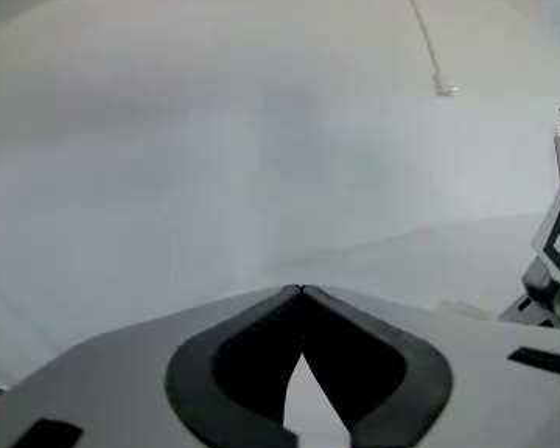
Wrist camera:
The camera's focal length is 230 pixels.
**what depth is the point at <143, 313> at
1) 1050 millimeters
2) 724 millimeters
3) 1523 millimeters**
2) 724 millimeters

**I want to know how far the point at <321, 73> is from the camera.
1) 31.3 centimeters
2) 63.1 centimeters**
2) 63.1 centimeters

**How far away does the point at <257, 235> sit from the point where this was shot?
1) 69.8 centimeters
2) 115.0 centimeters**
1) 69.8 centimeters

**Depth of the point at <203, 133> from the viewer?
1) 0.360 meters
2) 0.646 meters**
2) 0.646 meters

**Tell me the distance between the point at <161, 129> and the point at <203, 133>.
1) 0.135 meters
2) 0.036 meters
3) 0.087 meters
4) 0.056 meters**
1) 0.135 meters

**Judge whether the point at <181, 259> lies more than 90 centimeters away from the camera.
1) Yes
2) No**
2) No

